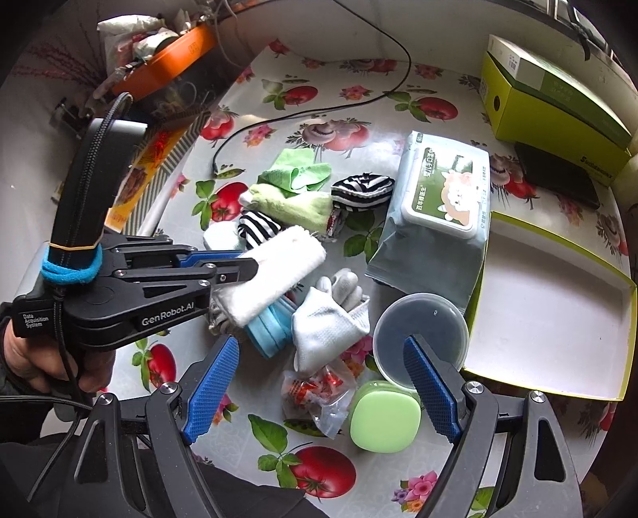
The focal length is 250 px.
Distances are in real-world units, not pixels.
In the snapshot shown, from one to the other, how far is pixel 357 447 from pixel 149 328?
20.6 centimetres

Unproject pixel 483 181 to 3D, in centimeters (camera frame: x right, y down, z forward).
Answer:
(14.9, -8.0, 17.5)

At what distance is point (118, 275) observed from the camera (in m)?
0.103

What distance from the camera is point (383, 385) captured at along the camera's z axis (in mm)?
161

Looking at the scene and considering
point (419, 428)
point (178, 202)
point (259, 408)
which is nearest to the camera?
point (419, 428)

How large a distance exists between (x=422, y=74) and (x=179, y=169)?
51.9cm

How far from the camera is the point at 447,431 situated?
0.063 metres

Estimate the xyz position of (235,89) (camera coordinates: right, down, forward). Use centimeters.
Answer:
(-15.9, -34.6, 35.3)

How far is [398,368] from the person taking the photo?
0.503ft

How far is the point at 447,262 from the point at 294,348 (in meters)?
0.163

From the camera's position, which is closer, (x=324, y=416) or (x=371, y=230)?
(x=324, y=416)

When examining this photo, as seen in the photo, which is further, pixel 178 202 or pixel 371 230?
pixel 178 202

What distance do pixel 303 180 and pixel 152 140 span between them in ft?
1.797

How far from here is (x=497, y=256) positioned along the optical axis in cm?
20.7

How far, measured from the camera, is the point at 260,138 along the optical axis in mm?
353

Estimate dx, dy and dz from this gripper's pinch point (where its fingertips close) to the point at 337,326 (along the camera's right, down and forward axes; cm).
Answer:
(1.4, 0.7, 5.8)

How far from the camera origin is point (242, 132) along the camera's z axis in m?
0.371

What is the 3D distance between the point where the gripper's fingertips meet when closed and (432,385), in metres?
0.065

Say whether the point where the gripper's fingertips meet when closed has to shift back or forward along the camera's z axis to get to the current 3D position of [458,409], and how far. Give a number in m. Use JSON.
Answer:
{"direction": "back", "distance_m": 0.065}

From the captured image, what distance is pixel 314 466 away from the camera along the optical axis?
19.0 cm

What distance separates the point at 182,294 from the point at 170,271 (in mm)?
26

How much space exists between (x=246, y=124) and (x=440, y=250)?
39.0 cm

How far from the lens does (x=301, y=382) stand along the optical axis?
19.2cm

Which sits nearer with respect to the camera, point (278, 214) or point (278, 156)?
point (278, 214)

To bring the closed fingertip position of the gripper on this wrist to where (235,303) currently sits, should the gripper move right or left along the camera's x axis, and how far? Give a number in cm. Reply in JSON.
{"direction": "left", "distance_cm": 6.6}

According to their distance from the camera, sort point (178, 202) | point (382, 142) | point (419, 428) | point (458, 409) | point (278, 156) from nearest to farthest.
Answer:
point (458, 409) < point (419, 428) < point (382, 142) < point (278, 156) < point (178, 202)

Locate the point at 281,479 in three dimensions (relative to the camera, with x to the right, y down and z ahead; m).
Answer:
(-0.040, 0.224, 0.190)
